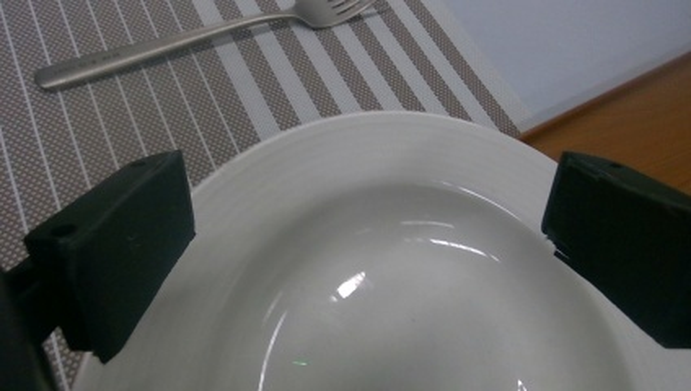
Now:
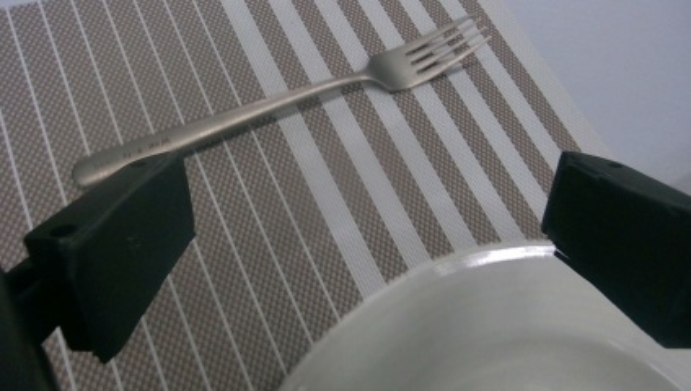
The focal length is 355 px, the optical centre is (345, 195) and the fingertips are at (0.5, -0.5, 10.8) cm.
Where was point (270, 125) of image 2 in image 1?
[208, 50]
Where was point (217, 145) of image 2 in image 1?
[162, 63]
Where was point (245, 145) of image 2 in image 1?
[186, 65]
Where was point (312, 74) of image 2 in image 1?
[243, 9]
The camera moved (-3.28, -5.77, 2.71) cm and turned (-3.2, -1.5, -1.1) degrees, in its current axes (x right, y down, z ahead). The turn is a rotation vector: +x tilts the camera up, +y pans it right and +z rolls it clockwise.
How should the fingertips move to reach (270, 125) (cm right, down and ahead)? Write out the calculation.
In image 1: (208, 50)
Lens distortion: small
Corrected for the turn = (208, 50) rotated by (3.2, 1.5, 1.1) degrees = (218, 25)
Parallax in y = 25 - 125 = -100 px
Pixels from centre = 25 - 195 = -170 px
Depth = (focal length * move down - pixels from centre * move ahead) / parallax = (355 * (-5.77) - (-170) * 2.71) / (-100) = (-2048.35 - (-460.7)) / (-100) = -1587.65 / (-100) = 15.9 cm
Right of the camera = (x - centre x) * depth / focal length = (270 - 345) * 15.9 / 355 = -3.4 cm
Down from the camera = (y - centre y) * depth / focal length = (125 - 195) * 15.9 / 355 = -3.1 cm
From the fingertips = (right, down, depth) - fingertips = (-3.4, -3.1, 15.9) - (0.5, -0.5, 10.8) = (-3.9, -2.6, 5.1) cm
Between the fingers? no
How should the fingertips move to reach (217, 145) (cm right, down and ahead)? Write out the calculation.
In image 1: (162, 63)
Lens distortion: small
Corrected for the turn = (162, 63) rotated by (3.2, 1.5, 1.1) degrees = (172, 38)
Parallax in y = 38 - 145 = -107 px
Pixels from centre = 38 - 195 = -157 px
Depth = (focal length * move down - pixels from centre * move ahead) / parallax = (355 * (-5.77) - (-157) * 2.71) / (-107) = (-2048.35 - (-425.47)) / (-107) = -1622.88 / (-107) = 15.2 cm
Right of the camera = (x - centre x) * depth / focal length = (217 - 345) * 15.2 / 355 = -5.5 cm
Down from the camera = (y - centre y) * depth / focal length = (145 - 195) * 15.2 / 355 = -2.1 cm
From the fingertips = (right, down, depth) - fingertips = (-5.5, -2.1, 15.2) - (0.5, -0.5, 10.8) = (-6.0, -1.6, 4.4) cm
Between the fingers? no
